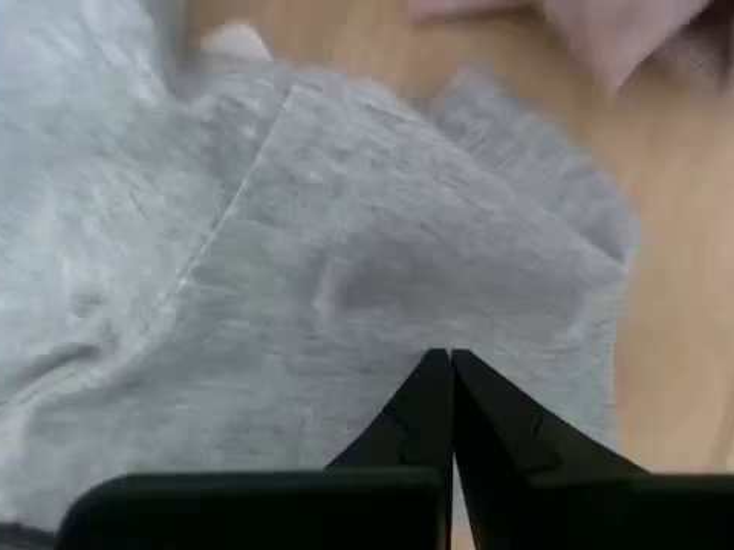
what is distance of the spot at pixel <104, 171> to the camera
approx. 137 mm

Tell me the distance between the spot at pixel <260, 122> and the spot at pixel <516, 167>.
approx. 71 mm

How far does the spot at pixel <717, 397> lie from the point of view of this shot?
approx. 134 mm

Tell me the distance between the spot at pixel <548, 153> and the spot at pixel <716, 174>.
approx. 49 mm

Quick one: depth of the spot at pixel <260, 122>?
approx. 135 mm

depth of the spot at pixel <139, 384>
approx. 139 mm

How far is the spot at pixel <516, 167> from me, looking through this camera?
approx. 136 mm

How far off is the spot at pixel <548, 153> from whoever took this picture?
approx. 135 mm

